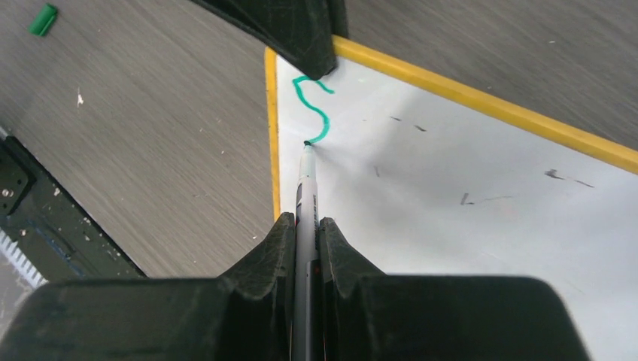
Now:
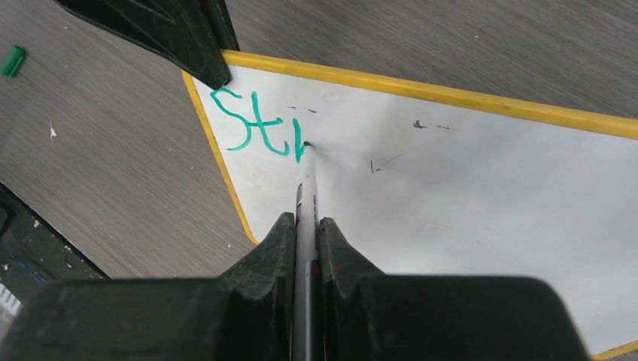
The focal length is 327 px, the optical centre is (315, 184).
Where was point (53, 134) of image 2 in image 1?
[80, 101]
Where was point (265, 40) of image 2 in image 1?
hidden
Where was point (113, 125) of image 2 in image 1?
[143, 98]
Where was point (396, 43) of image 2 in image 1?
[460, 41]
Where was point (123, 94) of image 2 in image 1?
[157, 66]
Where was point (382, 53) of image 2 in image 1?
[443, 50]
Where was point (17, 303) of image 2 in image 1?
[33, 269]
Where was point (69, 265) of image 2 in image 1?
[87, 238]
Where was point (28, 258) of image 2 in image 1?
[46, 226]
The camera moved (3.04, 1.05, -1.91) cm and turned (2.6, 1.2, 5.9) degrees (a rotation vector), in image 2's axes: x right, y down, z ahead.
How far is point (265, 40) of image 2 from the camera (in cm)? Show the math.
Match in image 1: hidden, so can't triangulate
Depth by eye ≈ 33.7 cm
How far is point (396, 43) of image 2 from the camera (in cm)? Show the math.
Match in image 1: (460, 41)
Lens distortion: small
Without the rotation = (460, 41) rotated by (-2.6, -1.2, -5.9) degrees = (435, 46)
Shift in x = 435 - 396 = 39 px
Pixels from centre = 435 - 315 = 120 px
Depth = (focal length * move right - pixels from centre * move ahead) / shift = (327 * 3.04 - 120 * (-1.91)) / 39 = (994.08 - (-229.2)) / 39 = 1223.28 / 39 = 31.4 cm
